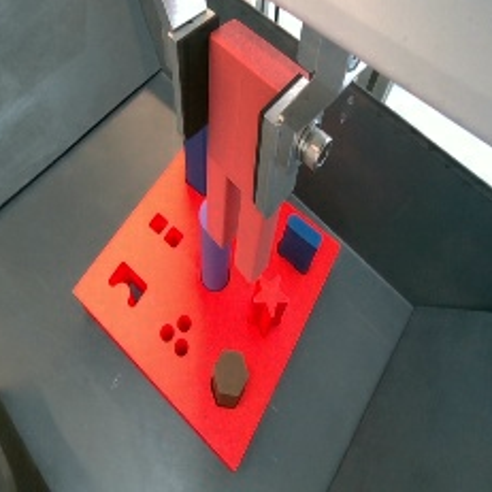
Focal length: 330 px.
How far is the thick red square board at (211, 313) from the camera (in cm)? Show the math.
Actual span ≈ 23.6 cm
Edges: (99, 256), (290, 354)
Apparent span = sqrt((290 - 99)^2 + (354 - 256)^2) = 215 px
Depth = focal length * actual span / apparent span = 330 * 23.6 / 215 = 36.2 cm
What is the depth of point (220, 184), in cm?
17.6
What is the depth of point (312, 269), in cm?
39.7
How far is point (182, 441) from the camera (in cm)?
36.8
